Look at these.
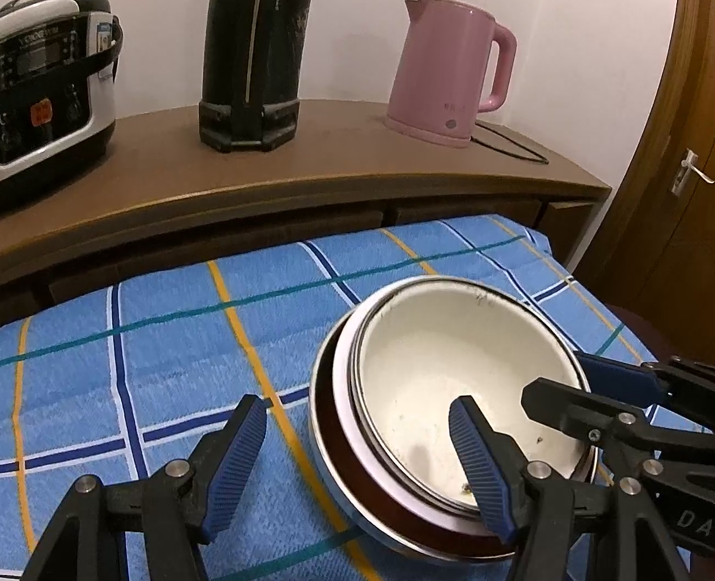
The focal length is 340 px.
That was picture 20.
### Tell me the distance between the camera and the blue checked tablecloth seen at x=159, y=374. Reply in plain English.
Its depth is about 16.1 centimetres.

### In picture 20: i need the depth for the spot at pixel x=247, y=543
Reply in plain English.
I'd say 10.9 centimetres.

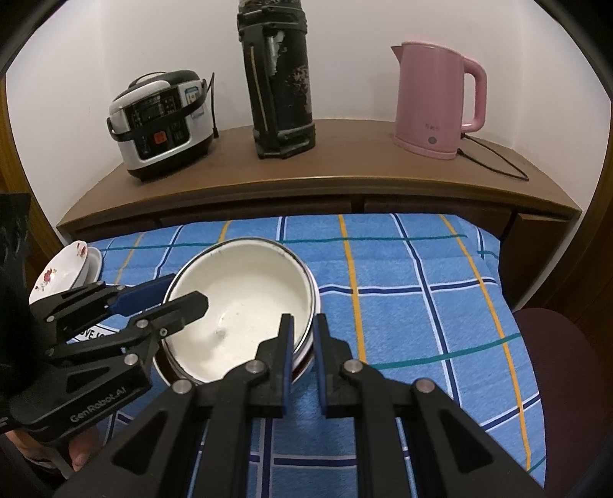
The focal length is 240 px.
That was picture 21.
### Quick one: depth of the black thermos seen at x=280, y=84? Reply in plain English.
It's roughly 28.1 centimetres from the lens.

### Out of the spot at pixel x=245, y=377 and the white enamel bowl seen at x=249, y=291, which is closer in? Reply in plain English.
The spot at pixel x=245, y=377.

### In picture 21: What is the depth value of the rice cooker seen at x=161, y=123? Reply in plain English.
I'd estimate 30.6 centimetres.

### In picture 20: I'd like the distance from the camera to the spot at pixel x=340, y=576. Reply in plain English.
Maybe 10.5 centimetres.

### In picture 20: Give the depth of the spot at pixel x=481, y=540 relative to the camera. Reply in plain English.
Maybe 7.7 centimetres.

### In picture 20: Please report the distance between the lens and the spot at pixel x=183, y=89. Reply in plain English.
46.2 centimetres.

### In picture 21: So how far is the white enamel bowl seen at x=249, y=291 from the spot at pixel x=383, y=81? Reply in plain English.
It comes to 66.5 centimetres.

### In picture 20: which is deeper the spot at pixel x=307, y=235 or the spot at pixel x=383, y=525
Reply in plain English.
Probably the spot at pixel x=307, y=235.

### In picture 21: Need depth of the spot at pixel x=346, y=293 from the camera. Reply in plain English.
22.5 centimetres, roughly.

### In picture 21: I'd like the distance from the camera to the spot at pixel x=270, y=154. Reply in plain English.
That's 36.4 centimetres.

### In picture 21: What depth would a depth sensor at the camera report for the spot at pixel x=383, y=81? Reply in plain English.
Close to 48.2 centimetres.

